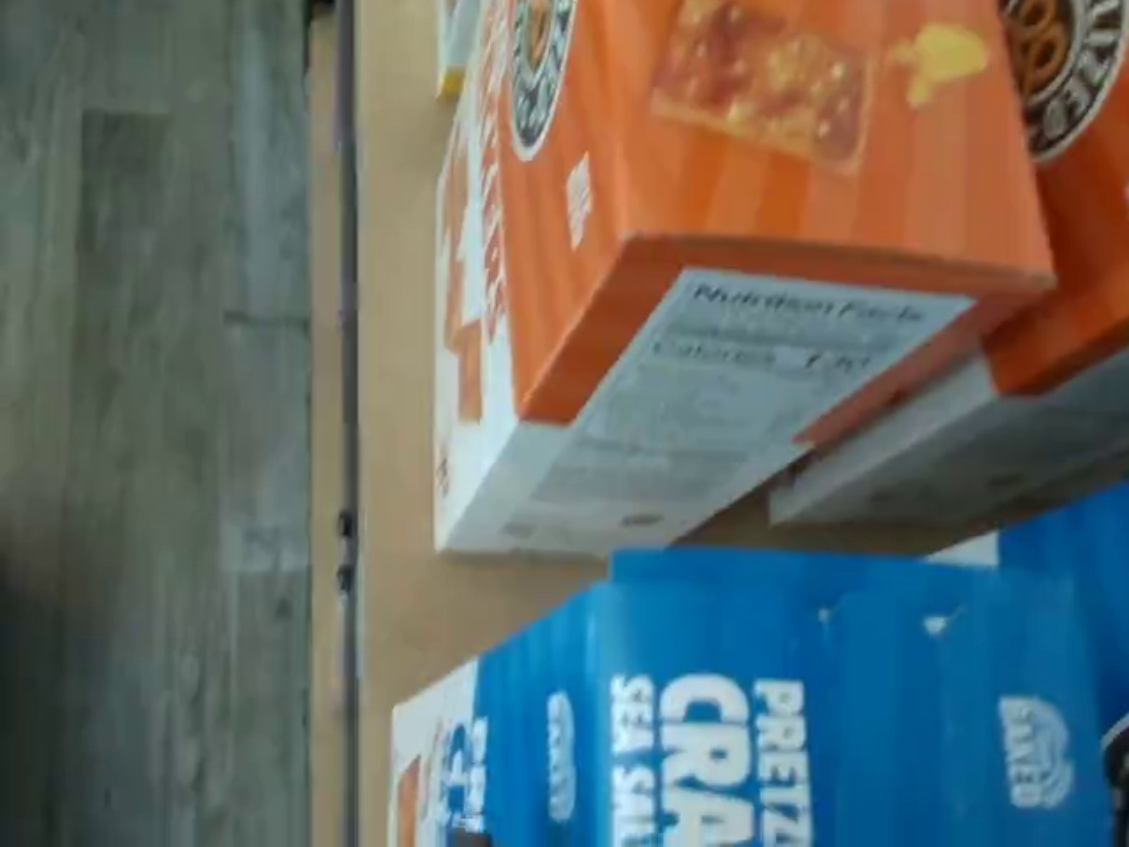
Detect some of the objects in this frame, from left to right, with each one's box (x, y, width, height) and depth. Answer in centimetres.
orange cracker box: [436, 0, 617, 552]; 15.3 cm
orange cracker box: [771, 0, 358, 526]; 25.9 cm

